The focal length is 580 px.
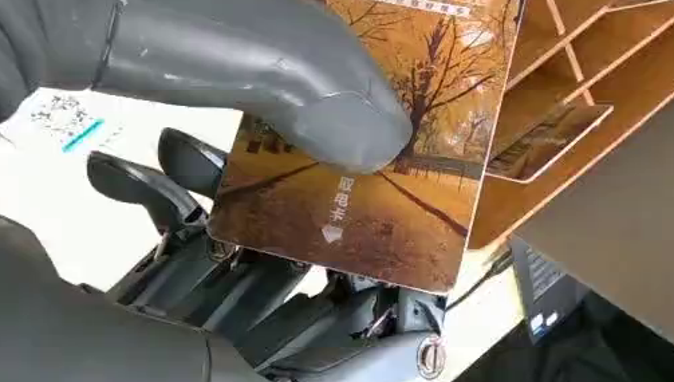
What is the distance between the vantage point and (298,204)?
0.13 meters

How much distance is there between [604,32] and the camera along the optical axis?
0.978 ft

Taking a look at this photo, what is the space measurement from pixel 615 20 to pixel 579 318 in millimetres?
536

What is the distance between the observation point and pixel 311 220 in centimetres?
12.9

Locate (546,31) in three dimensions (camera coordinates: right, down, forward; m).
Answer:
(0.101, -0.077, 0.276)

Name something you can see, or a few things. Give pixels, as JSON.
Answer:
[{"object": "printed label", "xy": [64, 122]}]

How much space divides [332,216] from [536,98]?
0.20 metres

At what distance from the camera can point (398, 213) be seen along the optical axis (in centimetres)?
12.5

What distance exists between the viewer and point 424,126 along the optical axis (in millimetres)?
127

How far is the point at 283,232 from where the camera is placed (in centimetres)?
13.0

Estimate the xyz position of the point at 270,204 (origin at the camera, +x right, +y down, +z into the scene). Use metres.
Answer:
(-0.015, 0.003, 0.132)

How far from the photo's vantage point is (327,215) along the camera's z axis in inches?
5.06

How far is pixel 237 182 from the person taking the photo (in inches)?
5.32
